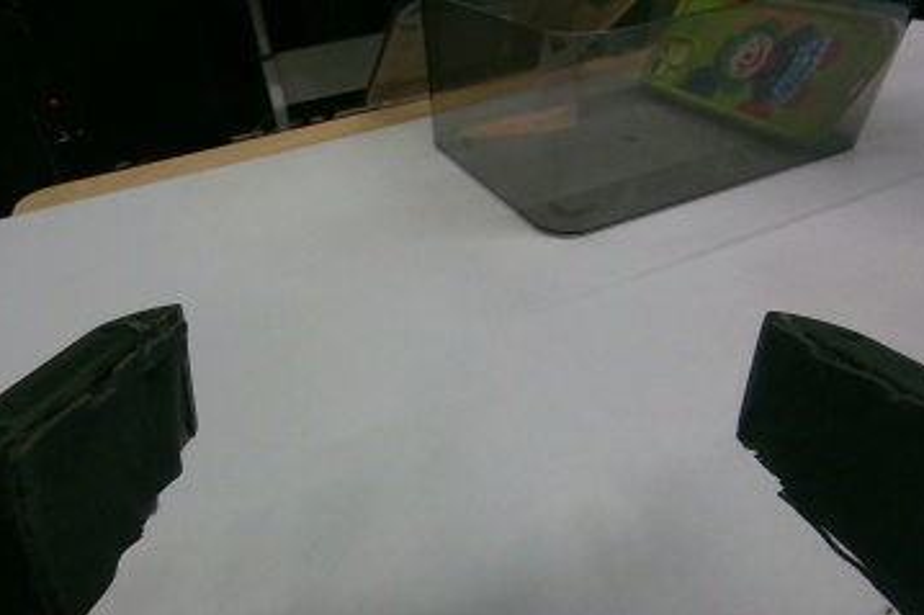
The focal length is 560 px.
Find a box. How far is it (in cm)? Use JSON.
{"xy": [621, 106], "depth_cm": 25.2}
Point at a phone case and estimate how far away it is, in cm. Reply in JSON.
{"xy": [773, 63], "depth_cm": 27.1}
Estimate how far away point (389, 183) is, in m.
0.359
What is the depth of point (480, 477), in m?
0.185
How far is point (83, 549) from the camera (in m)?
0.063
